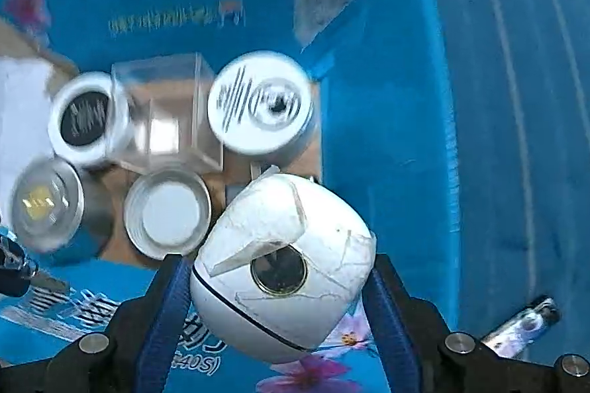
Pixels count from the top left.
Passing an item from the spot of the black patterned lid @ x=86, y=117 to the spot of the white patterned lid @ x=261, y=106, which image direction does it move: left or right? Right
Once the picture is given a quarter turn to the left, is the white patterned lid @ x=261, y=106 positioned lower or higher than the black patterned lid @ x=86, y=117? Higher
